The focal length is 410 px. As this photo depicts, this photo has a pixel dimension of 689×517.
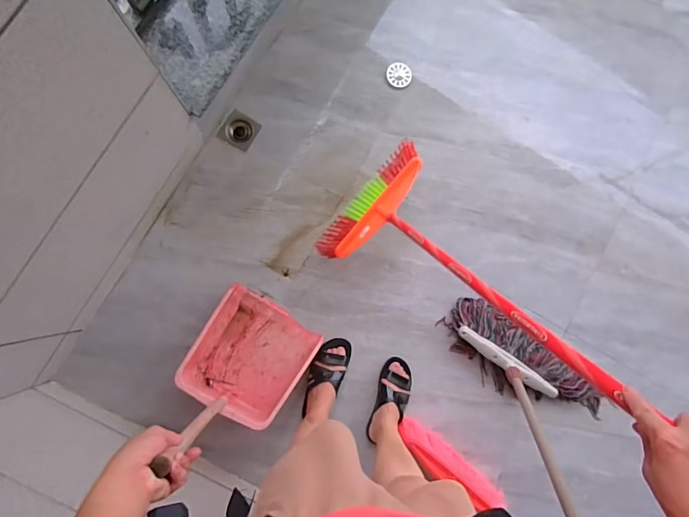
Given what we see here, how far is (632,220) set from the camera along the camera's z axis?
1302mm

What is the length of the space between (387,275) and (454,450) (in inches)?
21.18

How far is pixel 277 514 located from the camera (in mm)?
449

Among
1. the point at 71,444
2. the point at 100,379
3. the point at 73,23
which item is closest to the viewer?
the point at 73,23

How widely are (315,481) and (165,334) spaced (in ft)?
2.586

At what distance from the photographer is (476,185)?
1.260 metres

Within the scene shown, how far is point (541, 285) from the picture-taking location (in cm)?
126.0

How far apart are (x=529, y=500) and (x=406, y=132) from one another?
1.162m

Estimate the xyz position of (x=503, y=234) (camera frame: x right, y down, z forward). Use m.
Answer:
(0.491, -0.075, 1.247)

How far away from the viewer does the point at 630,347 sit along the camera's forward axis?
1.286 metres

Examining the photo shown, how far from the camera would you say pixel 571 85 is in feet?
4.168

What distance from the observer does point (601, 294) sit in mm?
1284

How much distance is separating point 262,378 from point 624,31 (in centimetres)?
158.2

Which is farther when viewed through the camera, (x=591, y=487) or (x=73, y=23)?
(x=591, y=487)

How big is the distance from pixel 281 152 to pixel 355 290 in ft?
1.504

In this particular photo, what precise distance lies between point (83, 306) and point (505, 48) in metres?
1.416

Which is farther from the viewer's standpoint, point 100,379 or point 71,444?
point 100,379

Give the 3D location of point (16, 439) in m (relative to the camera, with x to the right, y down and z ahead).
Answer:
(-0.626, 0.346, 0.845)

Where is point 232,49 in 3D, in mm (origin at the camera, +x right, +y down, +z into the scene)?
(-274, -515, 1036)

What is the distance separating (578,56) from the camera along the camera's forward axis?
1.294 m

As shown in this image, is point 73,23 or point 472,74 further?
point 472,74

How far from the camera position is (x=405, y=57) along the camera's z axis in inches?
49.39

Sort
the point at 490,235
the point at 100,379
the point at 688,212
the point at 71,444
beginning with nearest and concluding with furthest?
the point at 71,444, the point at 100,379, the point at 490,235, the point at 688,212
